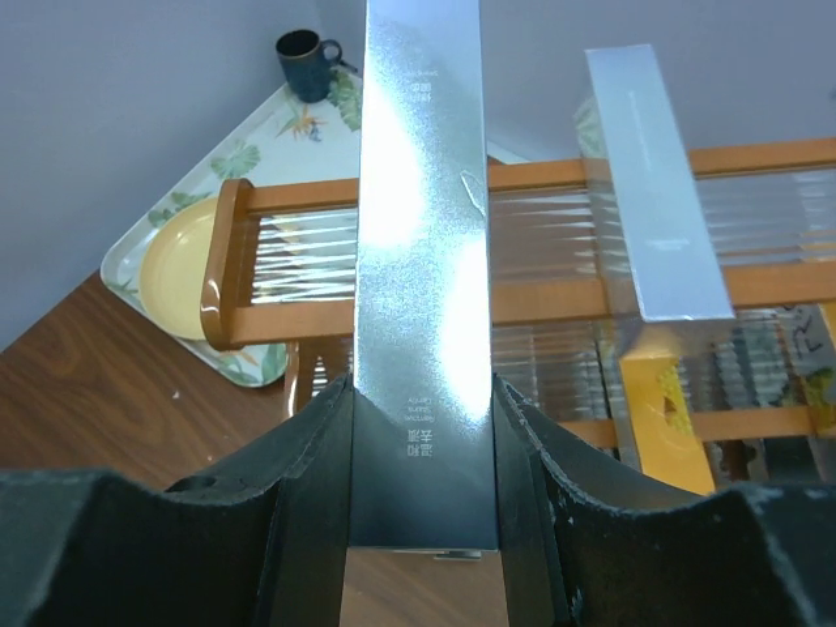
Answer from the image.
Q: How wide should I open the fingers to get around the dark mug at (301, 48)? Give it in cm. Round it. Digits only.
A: 8
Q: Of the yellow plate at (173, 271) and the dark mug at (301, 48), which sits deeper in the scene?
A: dark mug
